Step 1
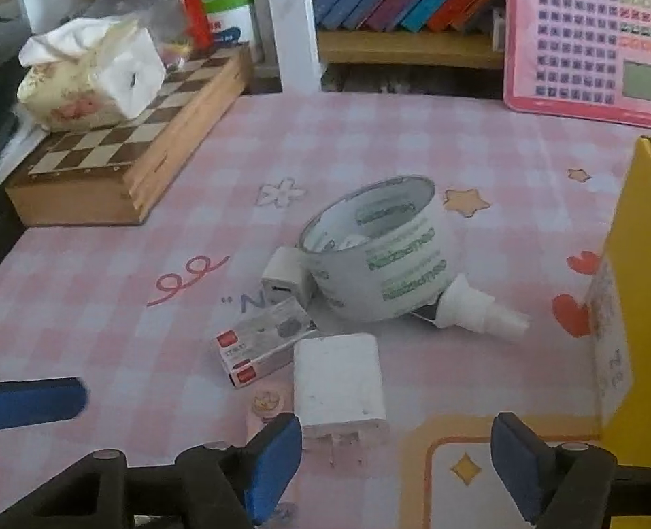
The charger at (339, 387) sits 9.3 inches from the camera.
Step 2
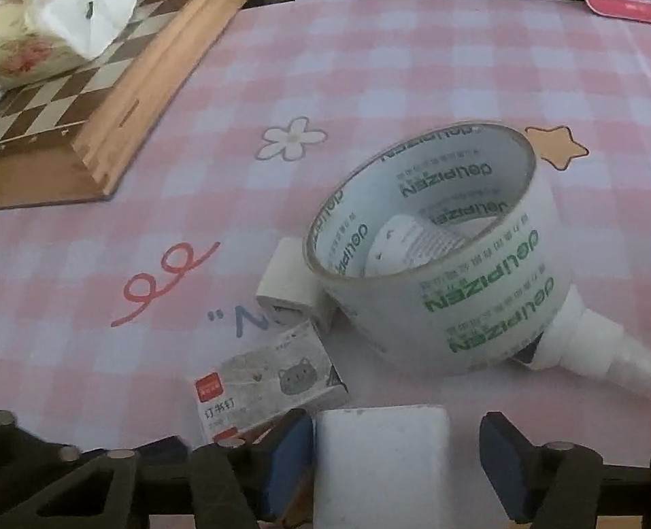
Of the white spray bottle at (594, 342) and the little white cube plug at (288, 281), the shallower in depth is the white spray bottle.
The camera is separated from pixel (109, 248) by 10.5 inches.
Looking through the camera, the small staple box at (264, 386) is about 7.1 inches away.
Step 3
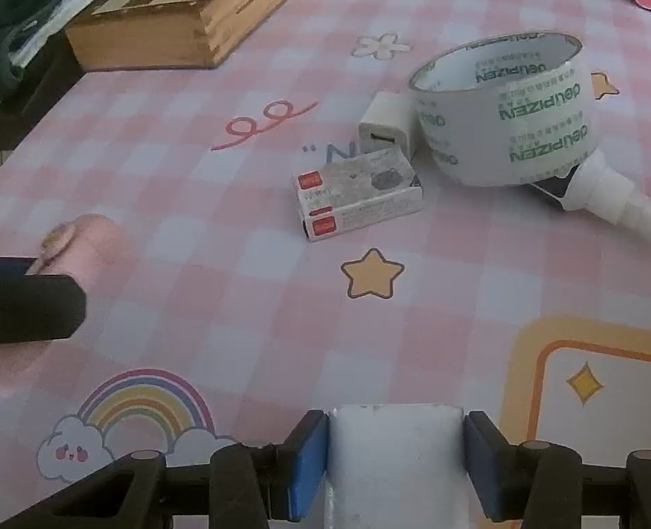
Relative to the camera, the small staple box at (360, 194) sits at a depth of 8.8 inches.
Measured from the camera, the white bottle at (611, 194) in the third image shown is 7.6 inches away.
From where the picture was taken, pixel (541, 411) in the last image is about 6.6 inches away.
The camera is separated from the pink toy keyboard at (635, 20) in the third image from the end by 15.9 inches.
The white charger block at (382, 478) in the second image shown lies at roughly 5.6 inches from the camera.
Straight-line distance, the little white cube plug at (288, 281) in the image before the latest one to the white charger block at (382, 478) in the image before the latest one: 3.3 inches.
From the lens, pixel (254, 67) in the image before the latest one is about 13.5 inches away.
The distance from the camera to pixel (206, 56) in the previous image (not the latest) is 14.6 inches.
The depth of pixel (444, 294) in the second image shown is 5.3 inches.
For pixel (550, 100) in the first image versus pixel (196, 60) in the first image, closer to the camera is pixel (550, 100) in the first image.
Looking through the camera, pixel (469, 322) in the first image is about 10.4 inches away.
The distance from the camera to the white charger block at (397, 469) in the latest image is 4.7 inches.
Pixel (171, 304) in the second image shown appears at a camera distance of 9.1 inches.
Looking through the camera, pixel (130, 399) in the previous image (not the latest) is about 8.2 inches away.
